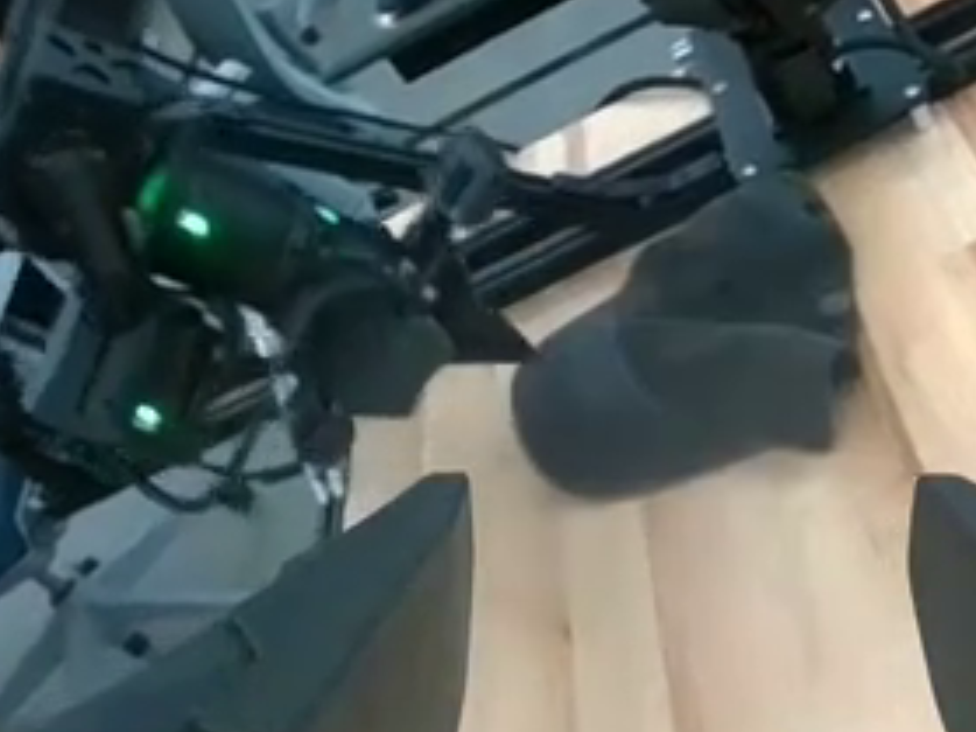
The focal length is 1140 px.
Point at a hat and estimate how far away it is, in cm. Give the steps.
Location: (694, 358)
Endpoints: (514, 380), (851, 298)
Size in the image = √((851 − 514)² + (380 − 298)²) = 347 px
True size ≈ 19.1 cm
Depth = focal length × true size / size in the image = 1140 × 19.1 / 347 = 62.7 cm
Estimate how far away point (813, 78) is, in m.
0.692
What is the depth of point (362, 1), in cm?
112.0
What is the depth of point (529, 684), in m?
0.547
